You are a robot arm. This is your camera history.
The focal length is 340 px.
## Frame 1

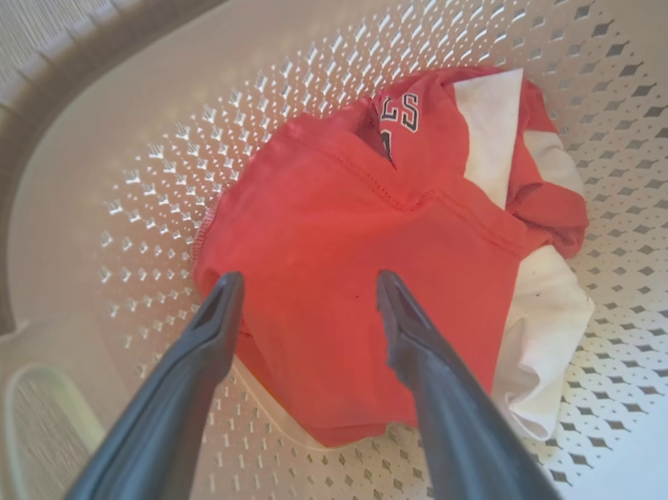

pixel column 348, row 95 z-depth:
0.17 metres
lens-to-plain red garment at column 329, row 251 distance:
0.16 metres
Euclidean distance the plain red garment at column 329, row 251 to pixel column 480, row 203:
0.08 metres
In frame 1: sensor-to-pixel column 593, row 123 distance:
0.19 metres
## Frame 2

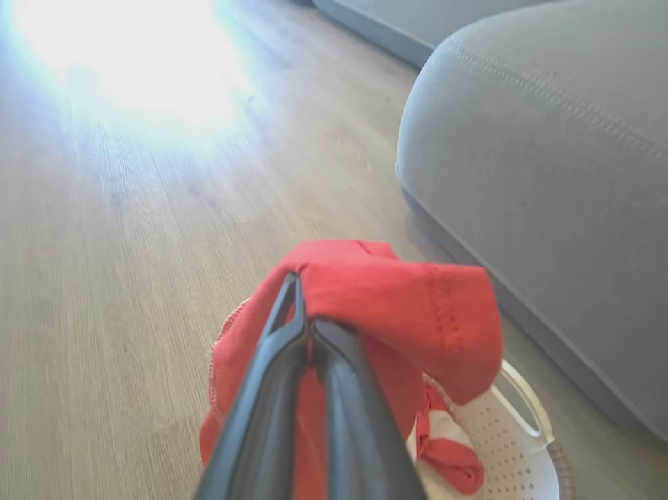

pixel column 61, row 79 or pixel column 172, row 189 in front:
pixel column 172, row 189
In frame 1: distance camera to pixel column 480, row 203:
0.16 metres
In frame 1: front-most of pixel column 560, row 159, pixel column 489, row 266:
pixel column 489, row 266
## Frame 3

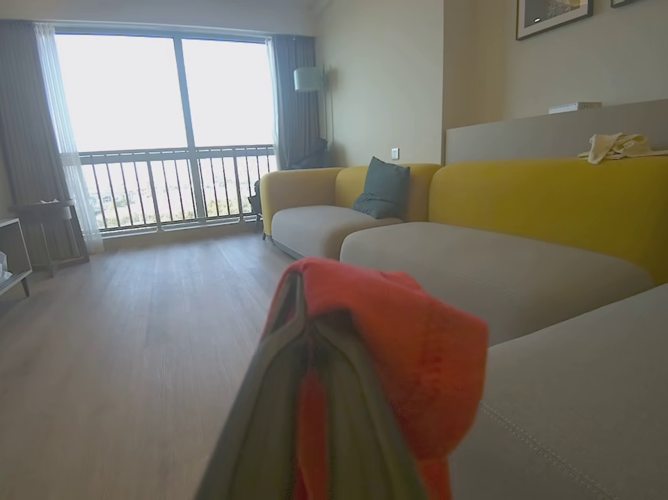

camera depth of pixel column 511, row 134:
1.73 metres
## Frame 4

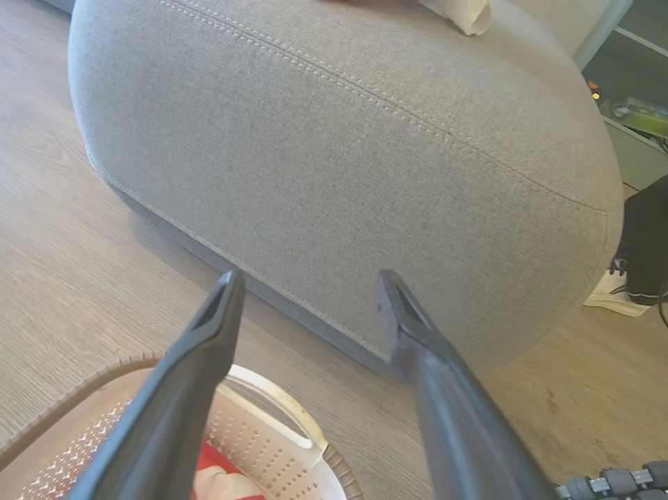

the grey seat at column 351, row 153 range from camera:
0.27 metres
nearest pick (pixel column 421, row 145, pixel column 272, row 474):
pixel column 421, row 145
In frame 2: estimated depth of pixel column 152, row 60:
1.25 metres
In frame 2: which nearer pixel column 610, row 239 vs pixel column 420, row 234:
pixel column 610, row 239
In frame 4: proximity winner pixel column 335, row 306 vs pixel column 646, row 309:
pixel column 335, row 306
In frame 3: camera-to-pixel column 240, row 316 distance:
1.63 metres
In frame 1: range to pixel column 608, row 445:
0.16 metres
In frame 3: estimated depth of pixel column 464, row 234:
1.40 metres
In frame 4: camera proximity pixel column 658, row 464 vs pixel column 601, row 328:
pixel column 658, row 464
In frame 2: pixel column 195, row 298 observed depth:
0.61 metres
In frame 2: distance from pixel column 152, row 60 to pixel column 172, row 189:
0.82 metres
